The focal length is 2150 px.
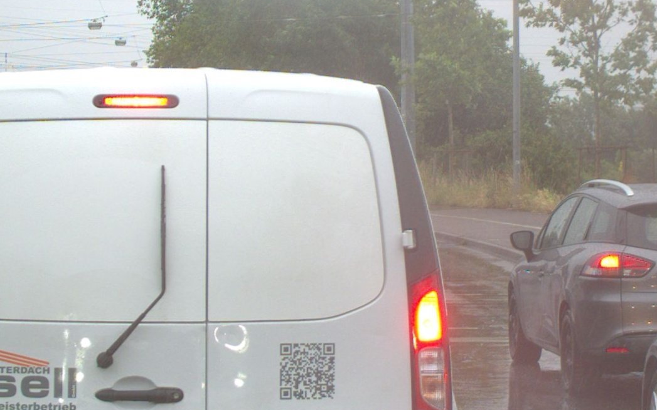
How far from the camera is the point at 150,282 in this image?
5773 millimetres

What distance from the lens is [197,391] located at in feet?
18.9

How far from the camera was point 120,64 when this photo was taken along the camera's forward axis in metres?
5.77

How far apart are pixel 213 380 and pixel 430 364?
589mm

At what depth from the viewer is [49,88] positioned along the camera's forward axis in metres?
5.86

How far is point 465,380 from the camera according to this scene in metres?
5.85

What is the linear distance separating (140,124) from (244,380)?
3.10ft

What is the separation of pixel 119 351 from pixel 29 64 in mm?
813

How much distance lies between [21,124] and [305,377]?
3.40 feet

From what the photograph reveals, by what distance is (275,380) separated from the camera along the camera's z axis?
19.0 feet

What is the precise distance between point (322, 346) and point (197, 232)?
454mm

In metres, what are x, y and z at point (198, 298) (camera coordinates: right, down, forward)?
(-0.35, 0.25, 5.75)

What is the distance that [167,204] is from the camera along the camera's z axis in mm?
5765

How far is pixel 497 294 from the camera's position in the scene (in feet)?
19.0

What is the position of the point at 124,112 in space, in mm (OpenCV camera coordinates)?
(-555, -251, 5839)

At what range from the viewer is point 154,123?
6279mm

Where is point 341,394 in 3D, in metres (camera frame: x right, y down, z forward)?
(0.03, 0.51, 5.82)

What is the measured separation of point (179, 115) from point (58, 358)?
728 millimetres
